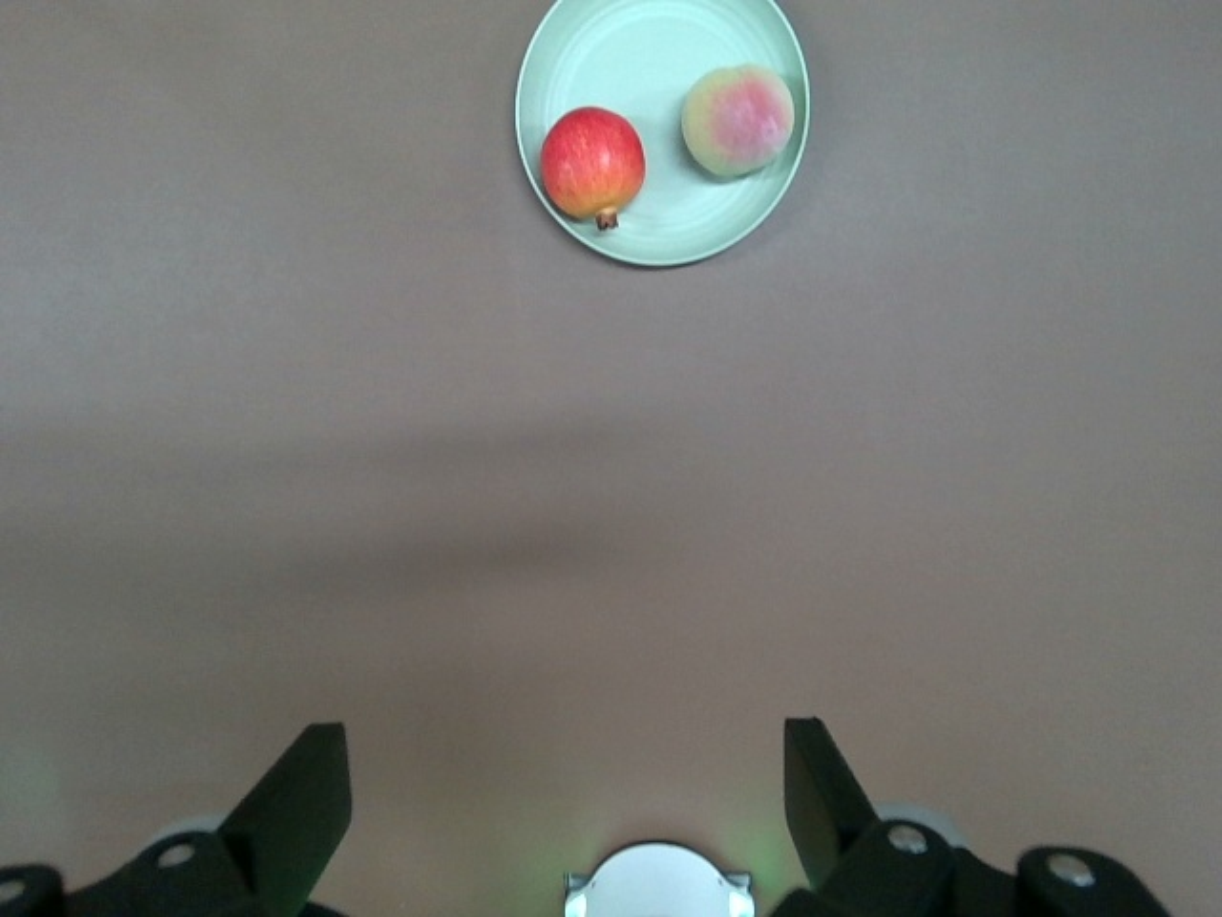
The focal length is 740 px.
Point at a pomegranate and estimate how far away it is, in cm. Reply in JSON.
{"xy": [592, 157], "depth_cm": 53.0}
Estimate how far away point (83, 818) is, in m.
0.76
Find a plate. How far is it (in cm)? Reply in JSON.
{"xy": [631, 58], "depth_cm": 57.1}
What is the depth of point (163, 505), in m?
0.68
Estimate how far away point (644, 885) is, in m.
0.69
